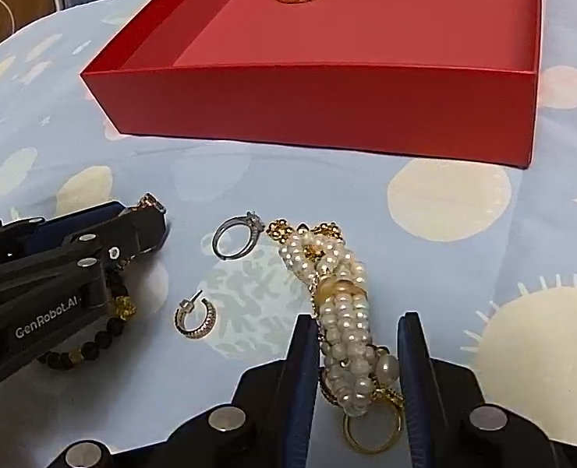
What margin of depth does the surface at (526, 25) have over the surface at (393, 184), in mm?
33 millimeters.
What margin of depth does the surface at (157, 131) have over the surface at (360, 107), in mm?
77 millimeters.
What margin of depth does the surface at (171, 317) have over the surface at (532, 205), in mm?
26 millimeters.
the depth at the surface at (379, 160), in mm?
210 millimeters.
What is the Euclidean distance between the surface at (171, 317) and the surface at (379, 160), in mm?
114 millimeters.
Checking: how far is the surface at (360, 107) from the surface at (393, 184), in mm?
36 millimeters.
